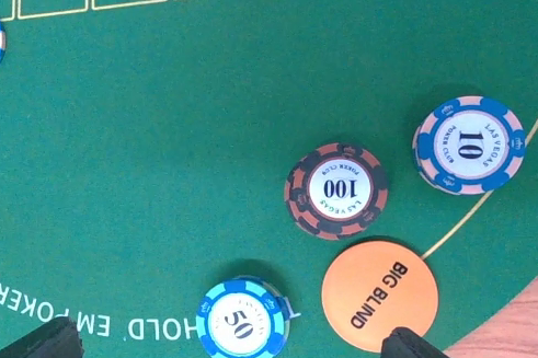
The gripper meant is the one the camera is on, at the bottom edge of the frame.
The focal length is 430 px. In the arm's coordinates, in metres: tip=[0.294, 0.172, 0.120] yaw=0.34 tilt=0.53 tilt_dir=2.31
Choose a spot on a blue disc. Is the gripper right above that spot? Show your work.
Blue disc: at (240, 322)
Spot straight below the gripper: (285, 277)
Gap right in the image ≈ -0.018 m
Gap up in the image ≈ -0.019 m
Image right, in the arm's axes = (cos(yaw), sin(yaw)) = (cos(0.34), sin(0.34)) = (0.943, 0.333)
Image up, in the arm's axes = (-sin(yaw), cos(yaw)) = (-0.333, 0.943)
Move = gap right * image right + gap up * image up = -0.018 * (0.943, 0.333) + (-0.019) * (-0.333, 0.943) = (-0.011, -0.024) m
New position = tip + move = (0.294, 0.172) + (-0.011, -0.024) = (0.283, 0.148) m
Length of the move = sqrt((-0.011)^2 + (-0.024)^2) = 0.026 m
Lined up (within 0.02 m)? 0.026 >= 0.02, so no
